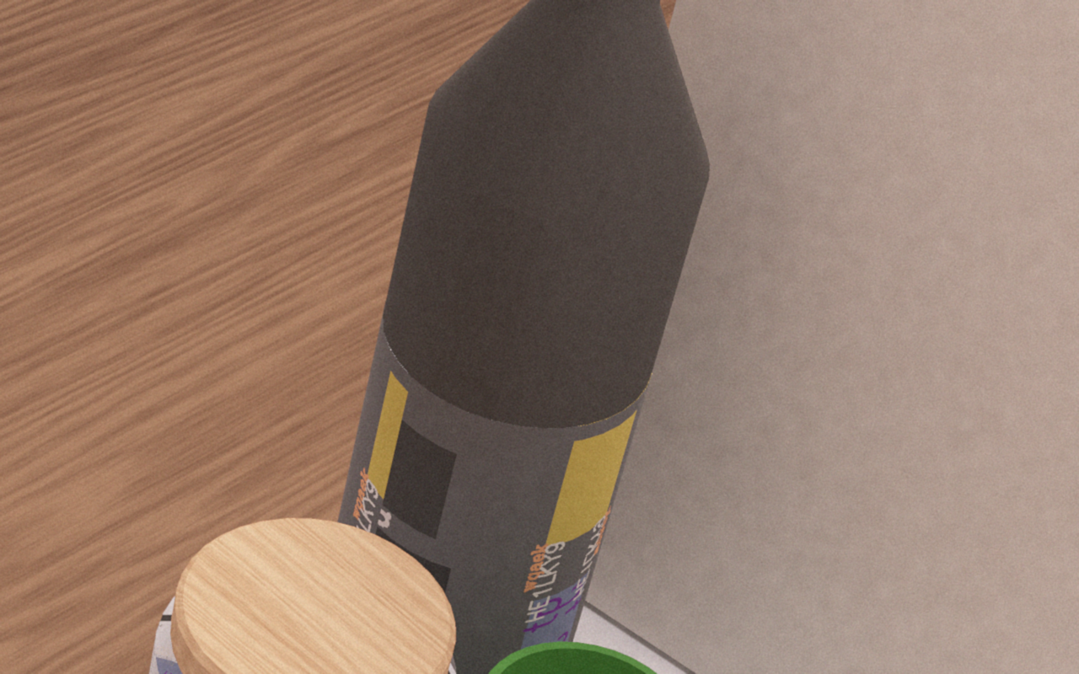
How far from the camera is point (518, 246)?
86.3cm

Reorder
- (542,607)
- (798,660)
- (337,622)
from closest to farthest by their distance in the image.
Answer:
1. (337,622)
2. (542,607)
3. (798,660)

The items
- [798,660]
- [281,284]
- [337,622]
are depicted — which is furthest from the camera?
[281,284]

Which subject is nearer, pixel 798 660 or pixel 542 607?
pixel 542 607

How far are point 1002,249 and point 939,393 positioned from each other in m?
0.060

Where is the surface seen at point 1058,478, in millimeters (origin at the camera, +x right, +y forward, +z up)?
(163, 924, -45)

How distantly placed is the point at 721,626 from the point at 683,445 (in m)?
0.071

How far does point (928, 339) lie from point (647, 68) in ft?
0.472

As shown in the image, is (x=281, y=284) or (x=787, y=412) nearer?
(x=787, y=412)

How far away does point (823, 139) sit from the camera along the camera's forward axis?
3.030 ft

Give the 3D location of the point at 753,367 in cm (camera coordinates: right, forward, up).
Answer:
(7.1, 98.0, -1.0)

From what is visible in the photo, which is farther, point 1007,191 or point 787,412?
point 787,412

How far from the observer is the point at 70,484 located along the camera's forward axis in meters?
2.179

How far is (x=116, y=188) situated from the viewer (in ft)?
8.122

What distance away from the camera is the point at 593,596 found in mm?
1070

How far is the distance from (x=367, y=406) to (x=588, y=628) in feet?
0.544

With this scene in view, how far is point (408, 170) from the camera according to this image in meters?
2.582

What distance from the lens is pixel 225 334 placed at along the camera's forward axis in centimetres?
235.4

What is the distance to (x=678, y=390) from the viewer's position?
1.004 meters

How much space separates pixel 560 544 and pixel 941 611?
0.437 ft

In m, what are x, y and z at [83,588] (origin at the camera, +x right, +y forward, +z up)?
(-0.326, 2.097, -0.180)

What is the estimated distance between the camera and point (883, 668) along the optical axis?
1001mm

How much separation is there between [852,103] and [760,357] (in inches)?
4.14
